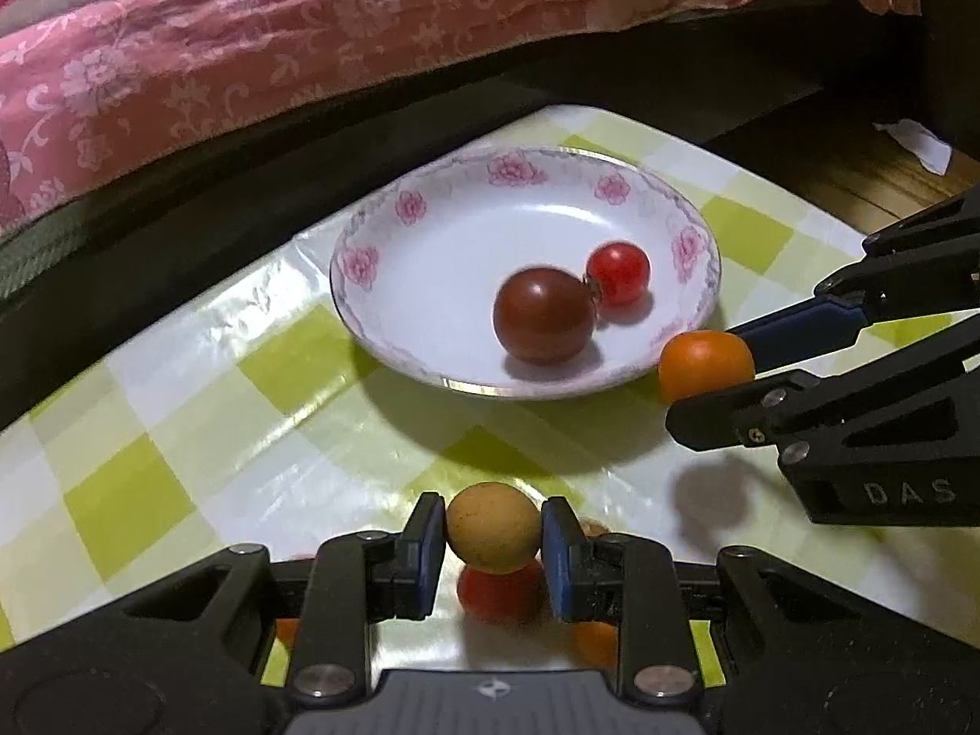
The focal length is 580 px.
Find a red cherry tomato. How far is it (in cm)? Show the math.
Pixel: (619, 270)
Endpoints: (586, 274), (650, 274)
Span in the image = 650 - 586 = 64 px
Physical span ≈ 3.0 cm
Distance = focal length · physical span / span in the image = 580 · 3.0 / 64 = 27.2 cm
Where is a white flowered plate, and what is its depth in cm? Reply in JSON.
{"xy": [425, 253], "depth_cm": 29.8}
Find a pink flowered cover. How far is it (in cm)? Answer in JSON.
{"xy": [192, 1], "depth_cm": 23.9}
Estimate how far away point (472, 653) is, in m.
0.17
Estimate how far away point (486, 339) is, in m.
0.26
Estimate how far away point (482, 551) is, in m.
0.14
